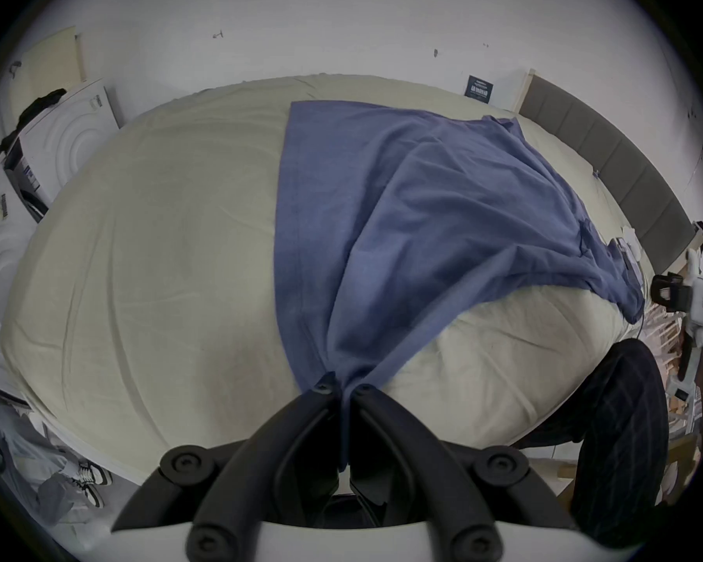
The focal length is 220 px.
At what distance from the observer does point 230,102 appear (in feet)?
1.239

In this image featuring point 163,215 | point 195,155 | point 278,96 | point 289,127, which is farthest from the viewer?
point 278,96

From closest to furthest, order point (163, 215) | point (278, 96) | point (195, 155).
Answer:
point (163, 215)
point (195, 155)
point (278, 96)

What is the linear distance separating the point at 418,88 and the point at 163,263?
0.947 meters

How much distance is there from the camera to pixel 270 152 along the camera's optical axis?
0.237 metres

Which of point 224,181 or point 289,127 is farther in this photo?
point 289,127

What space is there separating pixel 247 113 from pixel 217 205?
289mm

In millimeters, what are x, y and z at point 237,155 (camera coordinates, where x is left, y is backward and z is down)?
(146, -232, -163)

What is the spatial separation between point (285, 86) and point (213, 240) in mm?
614

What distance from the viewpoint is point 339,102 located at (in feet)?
1.124

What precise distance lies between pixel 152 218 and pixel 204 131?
0.743 feet

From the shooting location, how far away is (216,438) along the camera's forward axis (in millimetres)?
123

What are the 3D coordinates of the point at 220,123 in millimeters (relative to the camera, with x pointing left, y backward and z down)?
(241, -294, -292)

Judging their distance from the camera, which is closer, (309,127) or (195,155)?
(195,155)

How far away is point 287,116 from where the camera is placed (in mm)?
304

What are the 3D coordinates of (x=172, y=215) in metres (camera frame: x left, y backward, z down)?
(0.189, -0.178, -0.069)

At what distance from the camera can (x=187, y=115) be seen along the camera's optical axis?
0.346 meters

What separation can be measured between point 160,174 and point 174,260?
18.3 centimetres

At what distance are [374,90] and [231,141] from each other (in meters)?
0.475

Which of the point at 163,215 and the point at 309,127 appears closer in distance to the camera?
the point at 163,215

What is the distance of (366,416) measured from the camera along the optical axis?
0.073m

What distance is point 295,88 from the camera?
0.440 m

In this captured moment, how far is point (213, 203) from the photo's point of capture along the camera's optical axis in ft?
0.621
